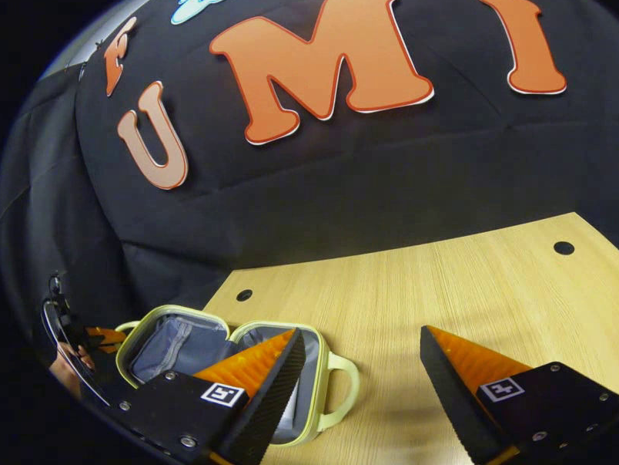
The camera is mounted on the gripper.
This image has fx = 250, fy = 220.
Please estimate how far the surface at x=199, y=82 lies from the light wooden table at x=476, y=288. (in cm) Roughly is fine. Just the number.
74
I'd like the distance from the camera to the surface at x=345, y=115. (in cm) Roughly is fine. Just the number.
39
Looking at this photo, what's the depth of the surface at x=289, y=210? (in cm) Roughly is fine. Just the number.
57
Seen from the camera, which is farther off, the surface at x=262, y=270 or the surface at x=386, y=306?
surface at x=262, y=270
How far back from the lens is the surface at x=199, y=82? (in cm) Roughly is fine. Just the number.
40
Given the surface at x=185, y=300 and the light wooden table at x=476, y=288, return the one farther from the camera.
surface at x=185, y=300
Report the point-to-point distance between the surface at x=289, y=210 and the surface at x=550, y=239. (in cm) Roughly is fine. Just the number.
62
